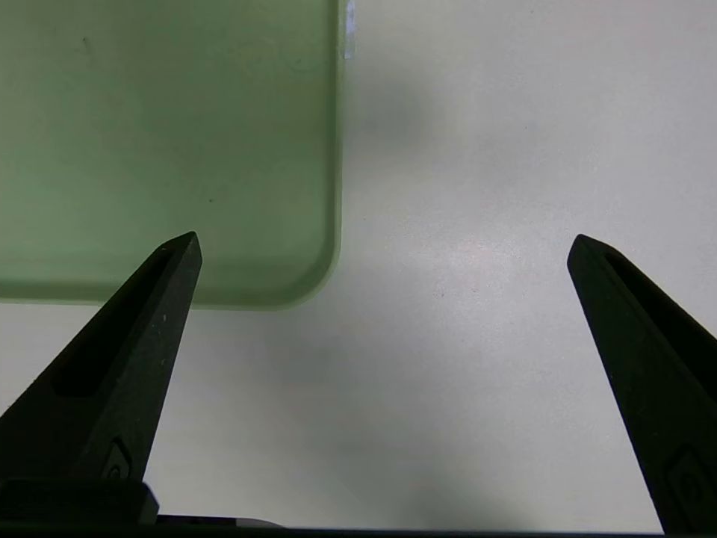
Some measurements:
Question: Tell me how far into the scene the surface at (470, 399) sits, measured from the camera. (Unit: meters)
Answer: 0.258 meters

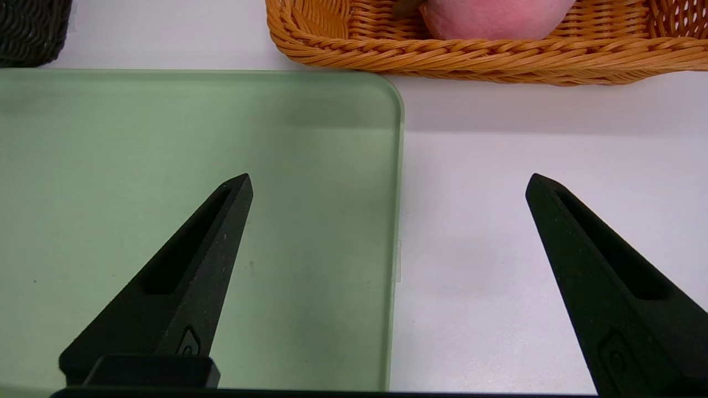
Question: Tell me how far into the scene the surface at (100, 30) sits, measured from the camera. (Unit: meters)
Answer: 0.346 meters

